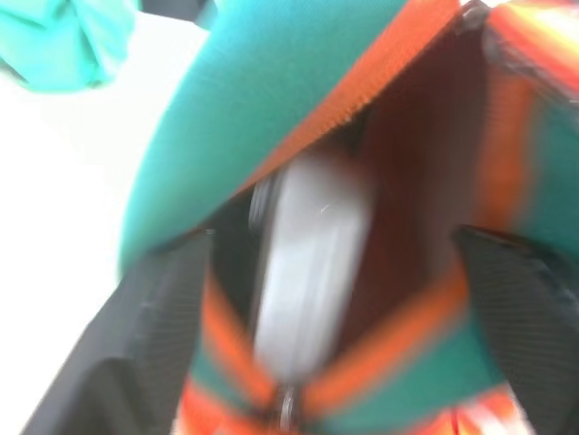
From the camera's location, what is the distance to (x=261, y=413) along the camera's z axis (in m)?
0.122

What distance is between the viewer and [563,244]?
0.254 feet

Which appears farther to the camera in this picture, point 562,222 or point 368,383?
point 368,383

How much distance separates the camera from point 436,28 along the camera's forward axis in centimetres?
7.0

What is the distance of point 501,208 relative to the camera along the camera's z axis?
9.0cm

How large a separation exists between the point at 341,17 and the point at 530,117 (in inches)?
1.73

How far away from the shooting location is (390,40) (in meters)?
0.068

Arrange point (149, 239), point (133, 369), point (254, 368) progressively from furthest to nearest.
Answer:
point (254, 368) → point (149, 239) → point (133, 369)

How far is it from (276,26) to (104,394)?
0.069 meters

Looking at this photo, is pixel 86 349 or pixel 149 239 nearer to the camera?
pixel 86 349

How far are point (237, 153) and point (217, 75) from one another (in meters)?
0.016

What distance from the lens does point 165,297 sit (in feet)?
0.223

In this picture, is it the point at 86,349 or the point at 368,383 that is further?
the point at 368,383

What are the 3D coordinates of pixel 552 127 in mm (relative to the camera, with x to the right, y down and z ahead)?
(51, -17, 73)

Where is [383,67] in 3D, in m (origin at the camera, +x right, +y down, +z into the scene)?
(0.018, -0.028, 0.072)

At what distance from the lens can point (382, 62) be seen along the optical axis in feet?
0.232

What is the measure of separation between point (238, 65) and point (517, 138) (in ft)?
0.200

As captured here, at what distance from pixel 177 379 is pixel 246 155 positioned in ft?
0.152

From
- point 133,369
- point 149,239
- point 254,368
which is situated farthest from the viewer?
point 254,368

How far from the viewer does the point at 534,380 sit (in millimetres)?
71

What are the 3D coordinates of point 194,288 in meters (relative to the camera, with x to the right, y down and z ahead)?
(-0.021, 0.016, 0.085)

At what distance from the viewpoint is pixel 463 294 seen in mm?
98
